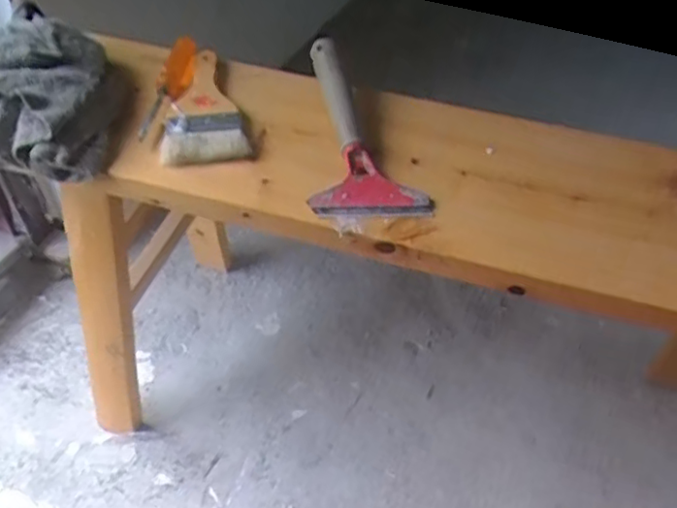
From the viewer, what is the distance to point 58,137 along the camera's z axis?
21.00 inches

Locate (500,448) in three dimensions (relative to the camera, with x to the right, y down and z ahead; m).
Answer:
(0.217, 0.260, 0.841)

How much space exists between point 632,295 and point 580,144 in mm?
190

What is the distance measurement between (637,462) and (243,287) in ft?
2.01

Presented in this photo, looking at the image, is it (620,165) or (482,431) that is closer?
(620,165)

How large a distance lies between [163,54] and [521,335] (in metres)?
0.65

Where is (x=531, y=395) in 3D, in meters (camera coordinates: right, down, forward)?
(0.277, 0.203, 0.904)

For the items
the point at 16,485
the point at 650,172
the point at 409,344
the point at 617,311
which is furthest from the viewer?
the point at 409,344

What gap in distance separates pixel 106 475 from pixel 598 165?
677mm

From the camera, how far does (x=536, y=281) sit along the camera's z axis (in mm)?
489

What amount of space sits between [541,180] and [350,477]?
1.521ft

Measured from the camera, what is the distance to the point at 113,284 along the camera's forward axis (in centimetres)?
66.0

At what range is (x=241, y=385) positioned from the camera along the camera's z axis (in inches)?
35.03

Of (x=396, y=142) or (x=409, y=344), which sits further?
(x=409, y=344)

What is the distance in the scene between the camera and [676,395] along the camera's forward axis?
89.5cm

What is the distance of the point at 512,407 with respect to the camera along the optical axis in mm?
891

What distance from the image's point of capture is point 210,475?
2.618 ft

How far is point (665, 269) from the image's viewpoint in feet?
1.63

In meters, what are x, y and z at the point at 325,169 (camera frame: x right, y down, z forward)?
(-0.012, -0.075, 0.558)

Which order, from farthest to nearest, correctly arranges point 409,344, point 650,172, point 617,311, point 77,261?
point 409,344 → point 77,261 → point 650,172 → point 617,311

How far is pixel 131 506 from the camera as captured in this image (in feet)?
2.53

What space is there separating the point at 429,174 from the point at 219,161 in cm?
18.9

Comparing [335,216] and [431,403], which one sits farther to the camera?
[431,403]
